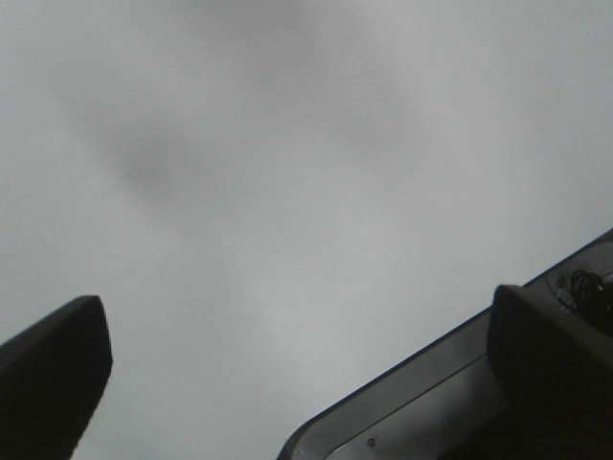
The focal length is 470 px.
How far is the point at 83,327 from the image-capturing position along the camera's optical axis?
4.22 inches

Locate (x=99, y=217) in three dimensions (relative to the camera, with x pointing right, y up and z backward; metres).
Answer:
(-0.113, -0.004, -0.261)

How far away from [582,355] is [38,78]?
10.16 inches

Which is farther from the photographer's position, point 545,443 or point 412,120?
point 412,120

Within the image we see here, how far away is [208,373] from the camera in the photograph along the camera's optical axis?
0.955ft

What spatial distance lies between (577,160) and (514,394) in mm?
237

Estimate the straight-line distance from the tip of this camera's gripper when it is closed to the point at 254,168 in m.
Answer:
0.160

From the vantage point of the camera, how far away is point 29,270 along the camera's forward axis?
0.261 metres

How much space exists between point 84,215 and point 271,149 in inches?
4.24

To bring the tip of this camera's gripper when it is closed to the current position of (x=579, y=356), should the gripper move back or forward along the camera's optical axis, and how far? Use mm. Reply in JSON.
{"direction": "back", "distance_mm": 33}

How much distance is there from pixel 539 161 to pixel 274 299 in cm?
18.5

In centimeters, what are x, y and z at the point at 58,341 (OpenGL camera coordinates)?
(-5.0, -2.7, -9.8)

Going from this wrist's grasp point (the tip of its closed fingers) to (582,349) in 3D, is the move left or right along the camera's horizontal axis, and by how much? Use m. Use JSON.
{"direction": "right", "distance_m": 0.051}

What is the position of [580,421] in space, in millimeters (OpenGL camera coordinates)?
(51, -39, -88)

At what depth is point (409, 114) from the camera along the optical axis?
27.6 centimetres

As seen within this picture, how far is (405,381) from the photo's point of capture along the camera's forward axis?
1.737 ft

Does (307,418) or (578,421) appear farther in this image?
(307,418)

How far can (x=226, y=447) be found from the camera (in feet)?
0.996

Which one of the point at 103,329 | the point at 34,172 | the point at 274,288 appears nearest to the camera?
the point at 103,329

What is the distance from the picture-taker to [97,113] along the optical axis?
0.817ft

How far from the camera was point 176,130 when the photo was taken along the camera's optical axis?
0.257m

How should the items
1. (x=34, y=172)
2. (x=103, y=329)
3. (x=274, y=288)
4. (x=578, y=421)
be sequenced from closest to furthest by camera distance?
1. (x=578, y=421)
2. (x=103, y=329)
3. (x=34, y=172)
4. (x=274, y=288)

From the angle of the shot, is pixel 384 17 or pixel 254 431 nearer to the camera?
pixel 384 17

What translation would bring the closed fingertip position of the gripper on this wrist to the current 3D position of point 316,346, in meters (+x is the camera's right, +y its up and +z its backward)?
(0.008, -0.055, -0.178)

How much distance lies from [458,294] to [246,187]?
15.3 centimetres

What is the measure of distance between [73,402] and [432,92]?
0.238 metres

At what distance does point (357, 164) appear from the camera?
0.277 meters
